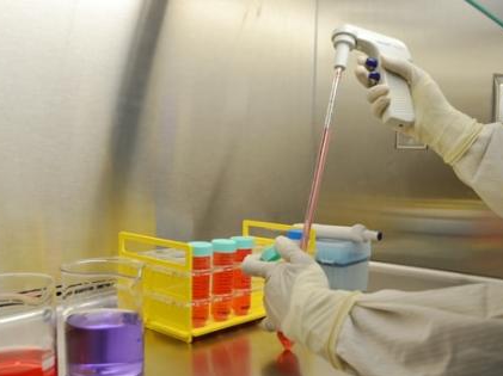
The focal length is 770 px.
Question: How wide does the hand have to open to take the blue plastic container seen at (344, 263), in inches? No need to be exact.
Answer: 4

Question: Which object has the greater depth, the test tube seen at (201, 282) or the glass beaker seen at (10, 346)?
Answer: test tube

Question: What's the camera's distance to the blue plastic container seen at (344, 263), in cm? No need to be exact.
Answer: 114

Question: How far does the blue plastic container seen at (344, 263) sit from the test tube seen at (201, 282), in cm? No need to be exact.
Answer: 25

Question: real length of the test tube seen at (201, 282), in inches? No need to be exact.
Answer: 4

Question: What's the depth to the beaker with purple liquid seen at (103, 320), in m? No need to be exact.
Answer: 0.88

